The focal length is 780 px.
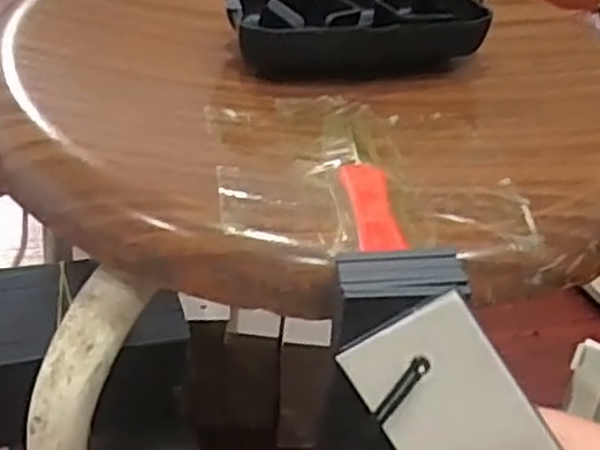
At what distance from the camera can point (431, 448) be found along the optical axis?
180 millimetres

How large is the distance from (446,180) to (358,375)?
0.110 m

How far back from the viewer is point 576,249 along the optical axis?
250 millimetres

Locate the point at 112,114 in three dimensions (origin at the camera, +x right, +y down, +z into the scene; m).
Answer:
(-0.068, -0.040, 0.282)

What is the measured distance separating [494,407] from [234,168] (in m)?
0.124

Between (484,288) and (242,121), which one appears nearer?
(484,288)

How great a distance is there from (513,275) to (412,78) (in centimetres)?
14.0

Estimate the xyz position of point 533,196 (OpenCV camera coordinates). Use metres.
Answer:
(0.078, -0.010, 0.261)

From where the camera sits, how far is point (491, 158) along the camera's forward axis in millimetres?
288

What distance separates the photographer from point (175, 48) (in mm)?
337

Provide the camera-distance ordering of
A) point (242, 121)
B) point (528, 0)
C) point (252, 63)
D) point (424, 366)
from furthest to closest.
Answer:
point (528, 0) > point (252, 63) > point (242, 121) > point (424, 366)

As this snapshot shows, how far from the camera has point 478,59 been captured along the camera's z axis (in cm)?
36.0

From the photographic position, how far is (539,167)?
0.281m

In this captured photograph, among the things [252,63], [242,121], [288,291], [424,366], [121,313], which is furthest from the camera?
[252,63]

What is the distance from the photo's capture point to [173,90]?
1.010 ft

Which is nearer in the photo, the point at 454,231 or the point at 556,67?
the point at 454,231

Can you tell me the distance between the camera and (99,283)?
0.258m

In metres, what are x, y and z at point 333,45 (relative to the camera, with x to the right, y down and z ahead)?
(0.015, -0.081, 0.352)

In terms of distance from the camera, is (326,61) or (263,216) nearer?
(263,216)

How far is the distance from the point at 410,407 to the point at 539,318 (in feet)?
1.551

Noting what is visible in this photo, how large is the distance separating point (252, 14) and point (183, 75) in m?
0.047

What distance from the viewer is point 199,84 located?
1.035 feet

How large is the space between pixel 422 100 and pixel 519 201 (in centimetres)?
8.9
